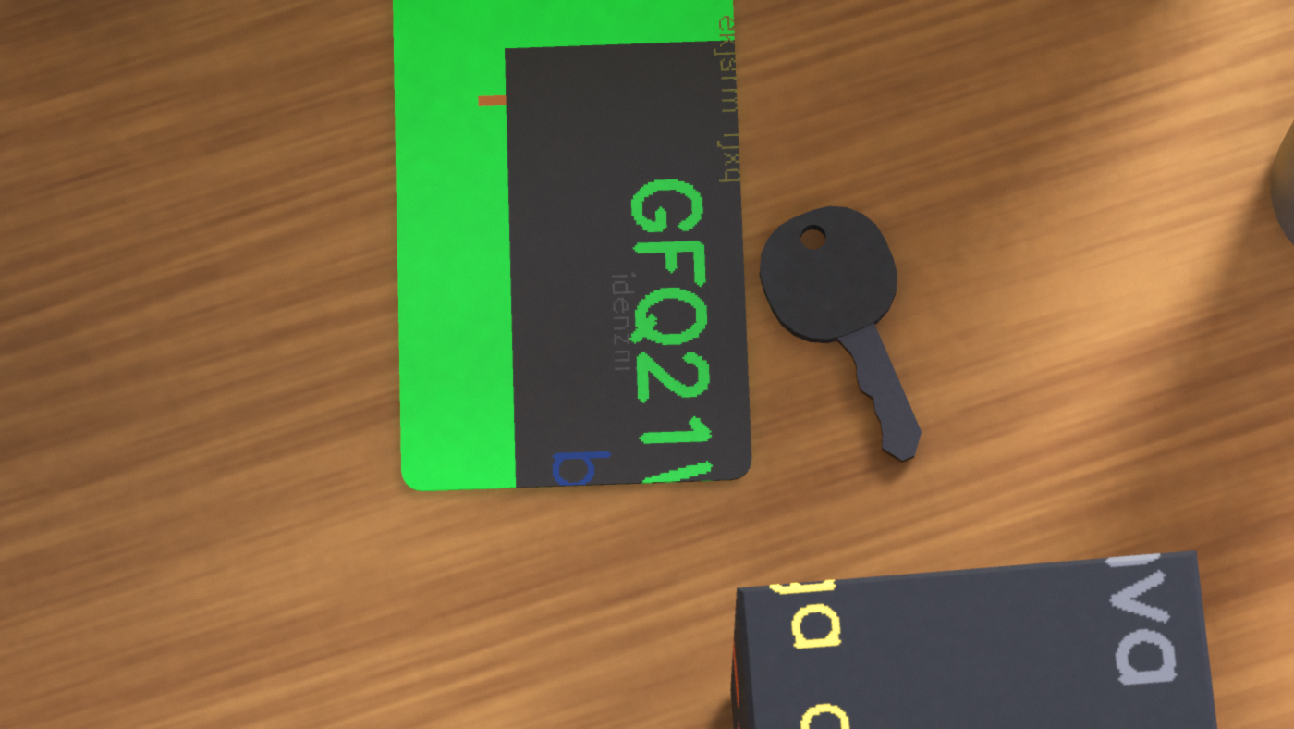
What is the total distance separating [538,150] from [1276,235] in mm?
116

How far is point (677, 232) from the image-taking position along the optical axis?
1.843 ft

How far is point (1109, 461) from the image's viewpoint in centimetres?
55.3

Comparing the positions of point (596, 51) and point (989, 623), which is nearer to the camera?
point (989, 623)

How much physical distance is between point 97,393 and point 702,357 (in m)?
0.094

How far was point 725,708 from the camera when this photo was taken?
1.788ft

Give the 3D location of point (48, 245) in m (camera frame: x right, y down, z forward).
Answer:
(-0.094, -0.019, 0.564)

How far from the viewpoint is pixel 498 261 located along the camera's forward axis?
0.561m

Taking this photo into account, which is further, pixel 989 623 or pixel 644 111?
pixel 644 111

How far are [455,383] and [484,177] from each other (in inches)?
1.32

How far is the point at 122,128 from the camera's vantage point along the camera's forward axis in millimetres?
568

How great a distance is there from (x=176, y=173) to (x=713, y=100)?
0.085 m

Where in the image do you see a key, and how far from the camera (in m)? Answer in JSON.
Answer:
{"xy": [842, 305], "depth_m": 0.557}

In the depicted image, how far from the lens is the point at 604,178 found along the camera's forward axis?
56.4 centimetres

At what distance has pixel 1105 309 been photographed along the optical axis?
0.559m

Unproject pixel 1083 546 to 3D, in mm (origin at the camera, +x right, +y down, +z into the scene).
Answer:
(67, 28, 550)

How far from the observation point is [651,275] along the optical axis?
56.0 centimetres
